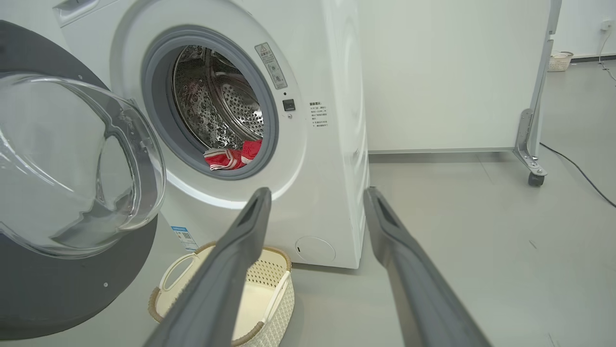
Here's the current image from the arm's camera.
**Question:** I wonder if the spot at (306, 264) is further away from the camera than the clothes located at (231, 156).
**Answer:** yes

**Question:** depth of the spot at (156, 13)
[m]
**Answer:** 0.383 m

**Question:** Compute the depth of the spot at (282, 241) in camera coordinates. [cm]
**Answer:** 62.3 cm

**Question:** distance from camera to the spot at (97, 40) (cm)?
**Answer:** 41.7 cm

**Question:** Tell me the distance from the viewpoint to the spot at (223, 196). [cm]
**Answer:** 60.2 cm

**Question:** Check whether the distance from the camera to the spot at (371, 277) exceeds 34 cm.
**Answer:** yes

